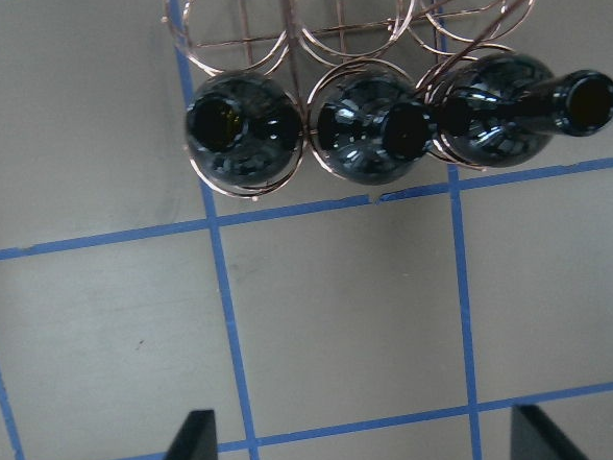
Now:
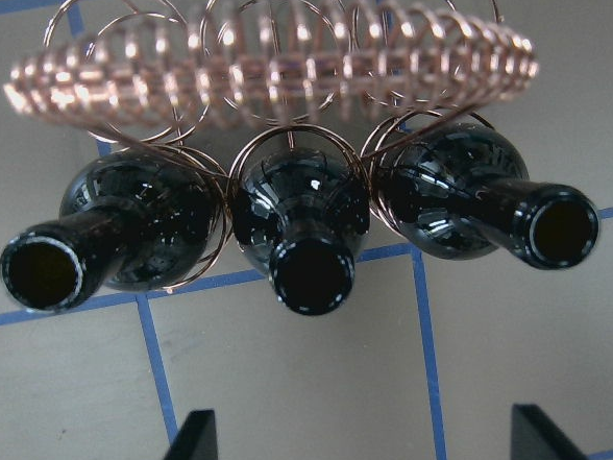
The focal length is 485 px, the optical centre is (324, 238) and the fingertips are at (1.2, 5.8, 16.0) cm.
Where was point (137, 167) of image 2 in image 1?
[244, 81]
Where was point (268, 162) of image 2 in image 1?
[344, 84]
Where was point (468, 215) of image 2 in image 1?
[514, 116]
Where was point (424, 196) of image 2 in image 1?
[476, 110]
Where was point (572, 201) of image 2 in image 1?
[597, 79]
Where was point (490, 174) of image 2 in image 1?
[530, 83]
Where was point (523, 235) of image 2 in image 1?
[562, 109]
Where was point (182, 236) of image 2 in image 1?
[280, 140]
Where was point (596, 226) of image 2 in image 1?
out of view
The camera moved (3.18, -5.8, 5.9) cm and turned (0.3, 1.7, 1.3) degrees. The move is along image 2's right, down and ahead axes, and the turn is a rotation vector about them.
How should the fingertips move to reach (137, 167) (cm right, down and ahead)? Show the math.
Match in image 1: (244, 81)
Lens distortion: small
With the camera's turn undone = (244, 81) rotated by (-0.3, -1.7, -1.3) degrees = (226, 85)
Disparity in x = 226 − 137 = 89 px
Pixels from centre = 226 − 324 = -98 px
Depth = (focal length × move right − pixels from centre × move ahead) ÷ disparity = (485 × 3.18 − (-98) × 5.9) ÷ 89 = (1542.3 − (-578.2)) ÷ 89 = 2120.5 ÷ 89 = 23.8 cm
Right of the camera = (x − centre x) × depth ÷ focal length = (137 − 324) × 23.8 ÷ 485 = -9.2 cm
Down from the camera = (y − centre y) × depth ÷ focal length = (167 − 238) × 23.8 ÷ 485 = -3.5 cm
From the fingertips = (right, down, depth) − fingertips = (-9.2, -3.5, 23.8) − (1.2, 5.8, 16.0) = (-10.4, -9.3, 7.8) cm
Would closing now pinch that exact spot? no
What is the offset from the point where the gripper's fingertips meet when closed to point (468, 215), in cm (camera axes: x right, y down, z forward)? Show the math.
Match in image 1: (514, 116)
Lens distortion: small
With the camera's turn undone = (514, 116) rotated by (-0.3, -1.7, -1.3) degrees = (495, 116)
Disparity in y = 116 − 215 = -99 px
Pixels from centre = 116 − 238 = -122 px
Depth = (focal length × move down − pixels from centre × move ahead) ÷ disparity = (485 × (-5.8) − (-122) × 5.9) ÷ (-99) = (-2813 − (-719.8)) ÷ (-99) = -2093.2 ÷ (-99) = 21.1 cm
Right of the camera = (x − centre x) × depth ÷ focal length = (468 − 324) × 21.1 ÷ 485 = 6.3 cm
Down from the camera = (y − centre y) × depth ÷ focal length = (215 − 238) × 21.1 ÷ 485 = -1.0 cm
From the fingertips = (right, down, depth) − fingertips = (6.3, -1.0, 21.1) − (1.2, 5.8, 16.0) = (5.1, -6.8, 5.1) cm
Would closing now pinch that exact spot? no
